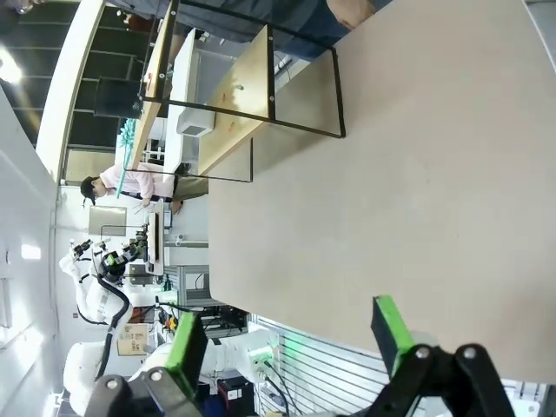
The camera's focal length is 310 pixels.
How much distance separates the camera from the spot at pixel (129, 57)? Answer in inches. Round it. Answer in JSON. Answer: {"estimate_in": 196}
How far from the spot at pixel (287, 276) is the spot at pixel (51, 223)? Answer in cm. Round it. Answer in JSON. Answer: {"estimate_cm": 539}
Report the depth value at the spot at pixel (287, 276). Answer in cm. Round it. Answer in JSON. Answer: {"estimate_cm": 72}
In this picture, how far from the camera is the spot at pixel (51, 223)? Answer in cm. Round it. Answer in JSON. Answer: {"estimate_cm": 440}
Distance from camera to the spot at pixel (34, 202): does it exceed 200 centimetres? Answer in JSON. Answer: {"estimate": true}
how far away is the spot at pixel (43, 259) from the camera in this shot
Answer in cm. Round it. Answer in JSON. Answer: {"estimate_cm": 399}
